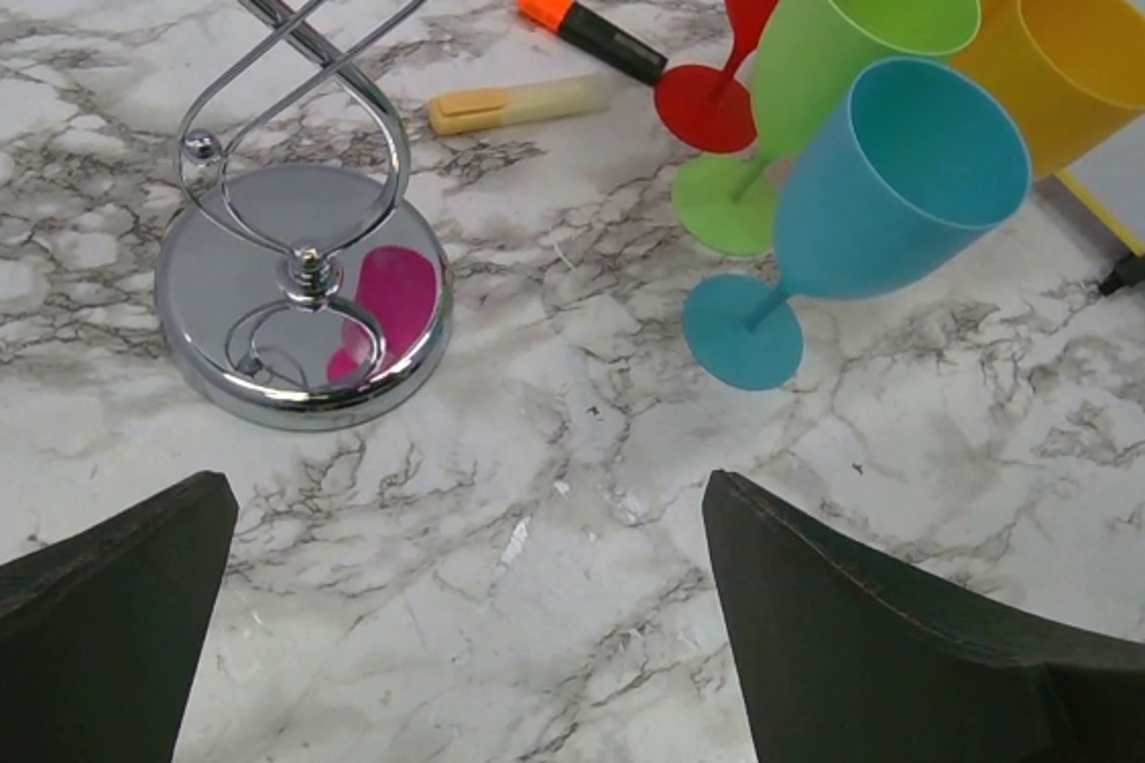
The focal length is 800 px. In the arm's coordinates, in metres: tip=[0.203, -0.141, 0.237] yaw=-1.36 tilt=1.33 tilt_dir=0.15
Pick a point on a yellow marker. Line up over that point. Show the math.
Yellow marker: at (460, 112)
Going straight down, the gripper lands at: (381, 650)
Error right in the image ~ 0.026 m
Error up in the image ~ 0.297 m
Image right, in the arm's axes = (cos(yaw), sin(yaw)) = (cos(-1.36), sin(-1.36)) = (0.209, -0.978)
Image up, in the arm's axes = (-sin(yaw), cos(yaw)) = (0.978, 0.209)
Move = error right * image right + error up * image up = 0.026 * (0.209, -0.978) + 0.297 * (0.978, 0.209) = (0.296, 0.037) m
New position = tip + move = (0.203, -0.141) + (0.296, 0.037) = (0.499, -0.104) m
Length of the move = sqrt(0.296**2 + 0.037**2) = 0.298 m
Lined up before moving (within 0.02 m)? 0.298 >= 0.02, so no
